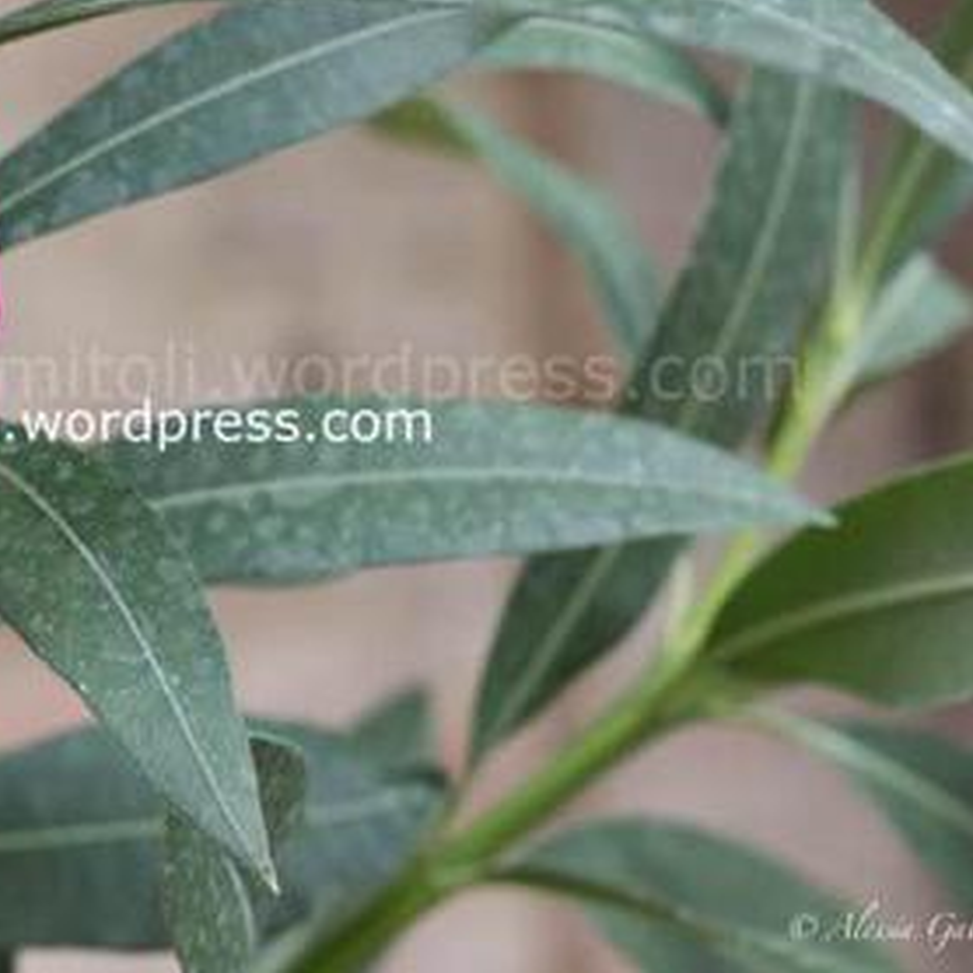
Input: Edge to edge, how wide is the green leaf at pixel (432, 484)? Measure in centimeters. Just the number.
Output: 1.7
Input: distance camera the green leaf at pixel (432, 484)
Measure in centimeters. Just the number.
Output: 36.2
